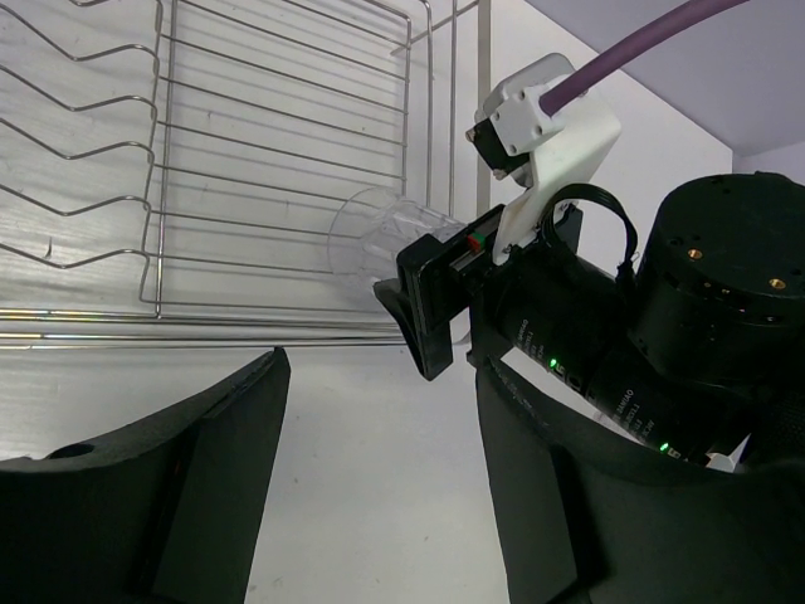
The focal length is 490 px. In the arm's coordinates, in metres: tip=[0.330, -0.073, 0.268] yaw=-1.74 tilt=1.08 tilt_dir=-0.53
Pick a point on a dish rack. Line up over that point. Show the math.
Dish rack: pixel (189, 141)
Spot straight below the gripper: (203, 353)
Offset right in the picture ≈ -0.019 m
Offset up in the picture ≈ 0.156 m
Picture right, in the arm's axes = (cos(yaw), sin(yaw)) = (cos(-1.74), sin(-1.74)) = (-0.168, -0.986)
Picture up, in the arm's axes = (-sin(yaw), cos(yaw)) = (0.986, -0.168)
Move = offset right × picture right + offset up × picture up = -0.019 × (-0.168, -0.986) + 0.156 × (0.986, -0.168) = (0.157, -0.007) m
Goal = tip + move = (0.330, -0.073) + (0.157, -0.007) = (0.487, -0.080) m
Length of the move = √(0.157² + (-0.007)²) = 0.157 m
Lined up before moving (within 0.02 m)? 0.157 ≥ 0.02, so no
